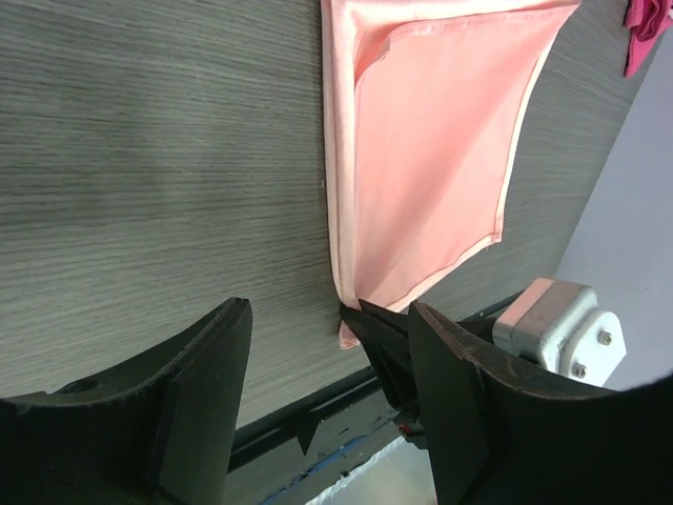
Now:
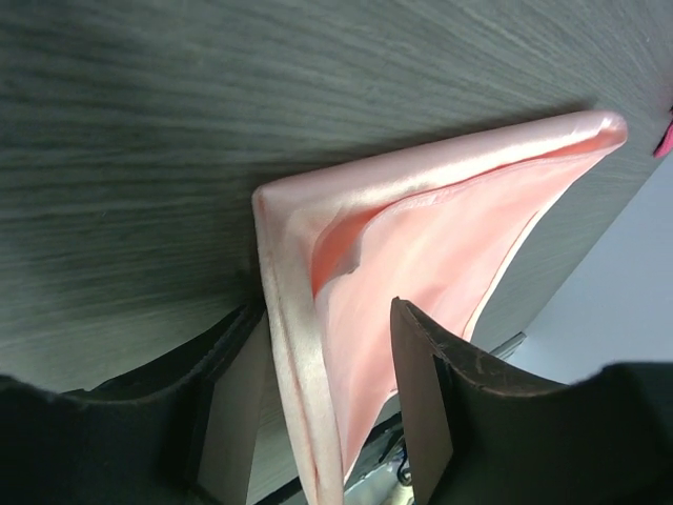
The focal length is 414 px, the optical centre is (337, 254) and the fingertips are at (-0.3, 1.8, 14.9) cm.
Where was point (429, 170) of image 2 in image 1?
[426, 3]
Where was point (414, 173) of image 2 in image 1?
[417, 1]
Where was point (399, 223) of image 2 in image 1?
[410, 49]
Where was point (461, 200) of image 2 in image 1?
[454, 43]
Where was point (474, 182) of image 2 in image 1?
[459, 21]
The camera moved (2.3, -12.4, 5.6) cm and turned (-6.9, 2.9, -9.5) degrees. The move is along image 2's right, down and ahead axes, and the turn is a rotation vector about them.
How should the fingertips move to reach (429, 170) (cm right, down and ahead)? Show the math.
In image 1: (426, 3)
Lens distortion: small
Without the rotation = (426, 3) rotated by (6.9, -2.9, 9.5) degrees = (458, -48)
Parallax in y = -48 - 170 = -218 px
Pixels from centre = -48 - 254 = -302 px
Depth = (focal length * move down - pixels from centre * move ahead) / parallax = (414 * (-12.4) - (-302) * 5.6) / (-218) = (-5133.6 - (-1691.2)) / (-218) = -3442.4 / (-218) = 15.8 cm
Right of the camera = (x - centre x) * depth / focal length = (429 - 337) * 15.8 / 414 = 3.5 cm
Down from the camera = (y - centre y) * depth / focal length = (170 - 254) * 15.8 / 414 = -3.2 cm
From the fingertips = (right, down, depth) - fingertips = (3.5, -3.2, 15.8) - (-0.3, 1.8, 14.9) = (3.8, -5.0, 0.9) cm
Would the fingertips close on that exact spot? no
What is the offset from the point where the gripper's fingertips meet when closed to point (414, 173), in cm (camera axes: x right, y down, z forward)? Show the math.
In image 1: (417, 1)
Lens distortion: small
Without the rotation = (417, 1) rotated by (6.9, -2.9, 9.5) degrees = (449, -53)
Parallax in y = -53 - 173 = -226 px
Pixels from centre = -53 - 254 = -307 px
Depth = (focal length * move down - pixels from centre * move ahead) / parallax = (414 * (-12.4) - (-307) * 5.6) / (-226) = (-5133.6 - (-1719.2)) / (-226) = -3414.4 / (-226) = 15.1 cm
Right of the camera = (x - centre x) * depth / focal length = (414 - 337) * 15.1 / 414 = 2.8 cm
Down from the camera = (y - centre y) * depth / focal length = (173 - 254) * 15.1 / 414 = -3.0 cm
From the fingertips = (right, down, depth) - fingertips = (2.8, -3.0, 15.1) - (-0.3, 1.8, 14.9) = (3.1, -4.8, 0.2) cm
Would the fingertips close on that exact spot? no
